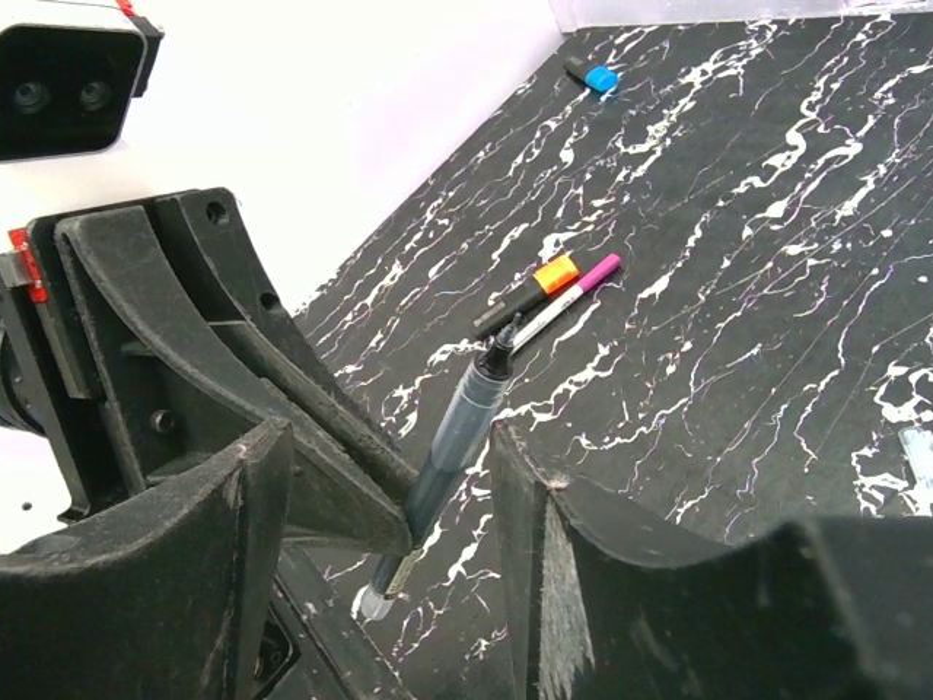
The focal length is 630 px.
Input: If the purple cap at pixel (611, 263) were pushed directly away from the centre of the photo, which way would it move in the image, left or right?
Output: Right
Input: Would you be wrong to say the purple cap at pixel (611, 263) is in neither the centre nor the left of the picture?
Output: No
